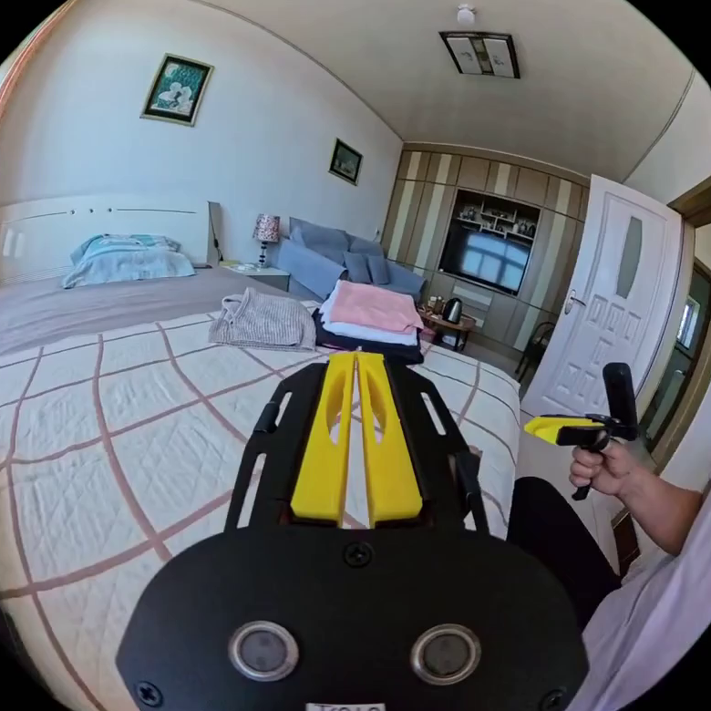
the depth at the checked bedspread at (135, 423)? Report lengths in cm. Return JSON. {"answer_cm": 32.2}
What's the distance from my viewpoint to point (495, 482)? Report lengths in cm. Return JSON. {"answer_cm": 38.8}
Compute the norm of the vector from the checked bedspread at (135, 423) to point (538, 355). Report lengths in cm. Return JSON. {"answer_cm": 333.1}
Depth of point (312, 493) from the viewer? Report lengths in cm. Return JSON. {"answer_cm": 6.4}
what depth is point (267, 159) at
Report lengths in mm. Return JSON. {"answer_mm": 2060}
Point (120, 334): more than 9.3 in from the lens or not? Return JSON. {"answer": true}
